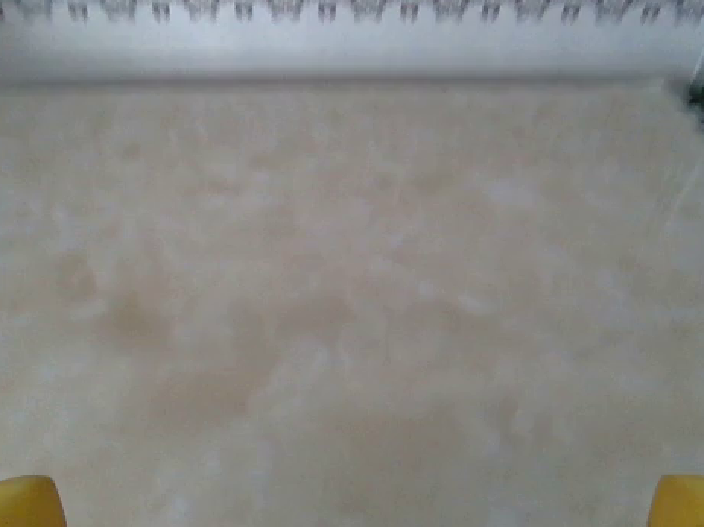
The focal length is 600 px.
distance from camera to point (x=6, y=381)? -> Maybe 9.7 inches.
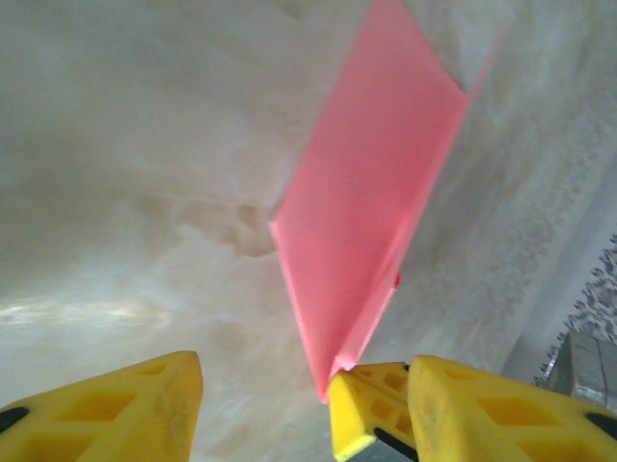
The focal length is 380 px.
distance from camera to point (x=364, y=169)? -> Maybe 6.9 inches.
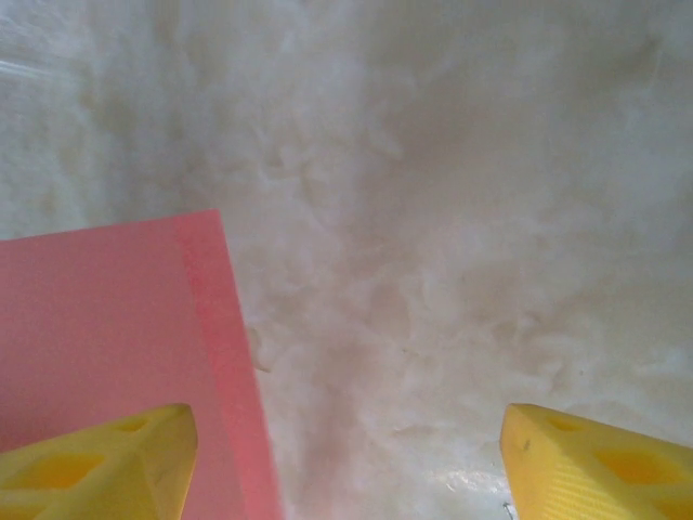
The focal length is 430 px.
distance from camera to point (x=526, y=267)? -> Maybe 5.7 inches.
